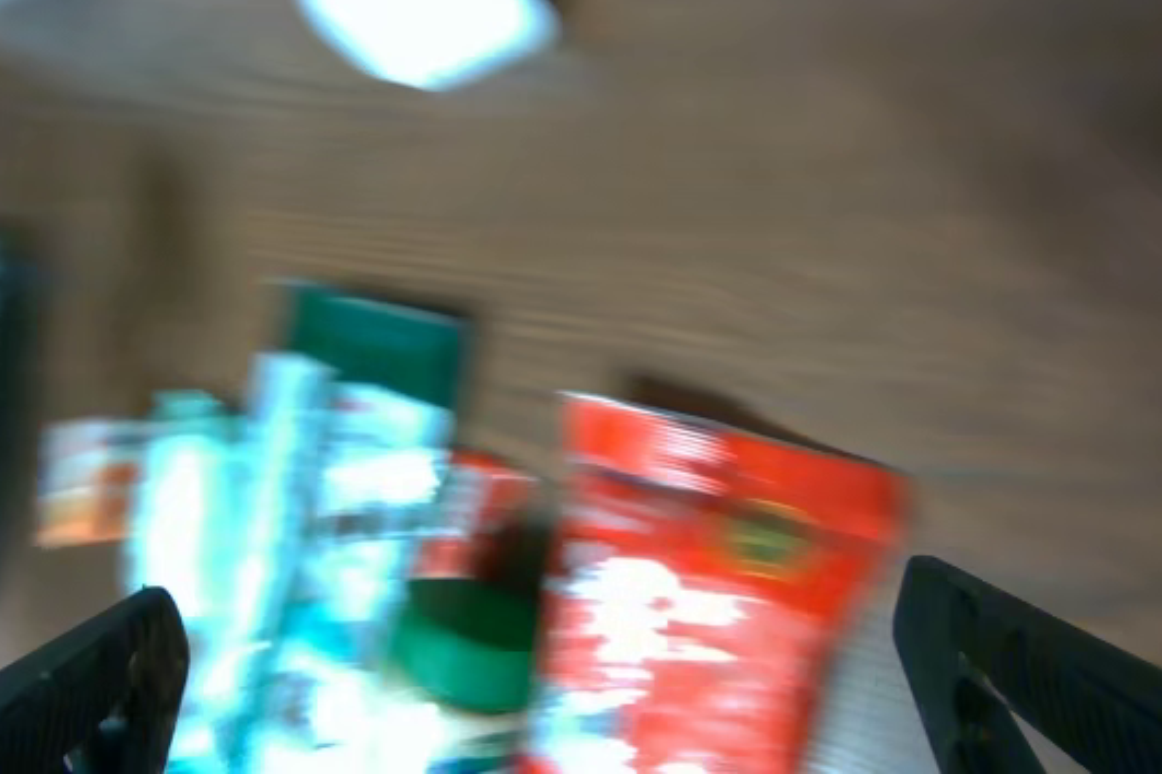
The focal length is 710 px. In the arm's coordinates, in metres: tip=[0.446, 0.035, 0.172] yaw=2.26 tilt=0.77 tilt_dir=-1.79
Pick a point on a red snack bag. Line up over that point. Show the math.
Red snack bag: pixel (729, 525)
Going straight down, the gripper lands at: (775, 552)
Error right in the picture ≈ -0.014 m
Error up in the picture ≈ 0.008 m
Picture right, in the arm's axes = (cos(yaw), sin(yaw)) = (cos(2.26), sin(2.26)) = (-0.636, 0.772)
Picture up, in the arm's axes = (-sin(yaw), cos(yaw)) = (-0.772, -0.636)
Move = error right × picture right + error up × picture up = -0.014 × (-0.636, 0.772) + 0.008 × (-0.772, -0.636) = (0.003, -0.016) m
New position = tip + move = (0.446, 0.035) + (0.003, -0.016) = (0.449, 0.019) m
Distance to move = √(0.003² + (-0.016)²) = 0.016 m
Lined up to begin with (within 0.02 m)? 0.016 < 0.02, so yes
